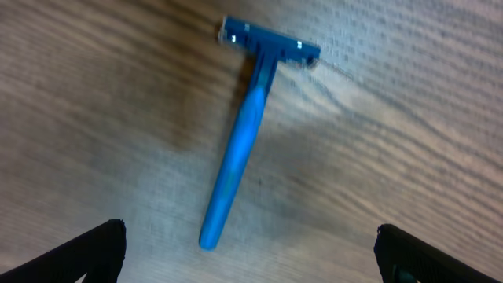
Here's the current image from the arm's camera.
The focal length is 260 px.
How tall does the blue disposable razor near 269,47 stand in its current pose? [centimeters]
2.1
